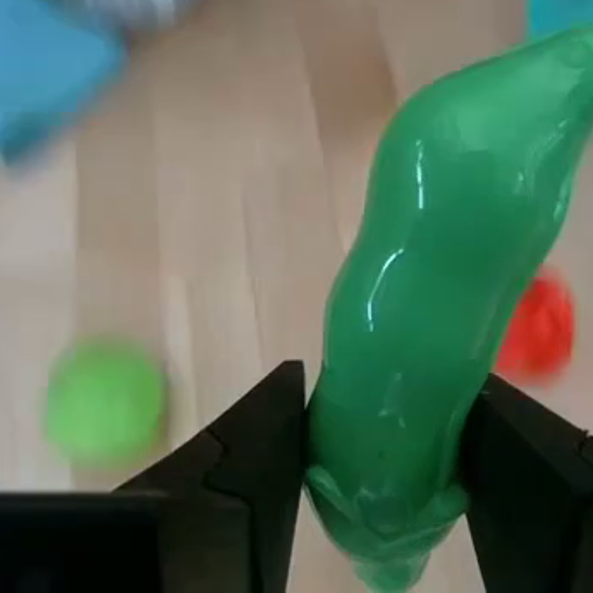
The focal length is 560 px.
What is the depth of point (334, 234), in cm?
28.5
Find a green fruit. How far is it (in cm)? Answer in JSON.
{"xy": [103, 403], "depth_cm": 22.5}
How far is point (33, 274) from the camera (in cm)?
29.6
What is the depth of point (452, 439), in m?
0.086
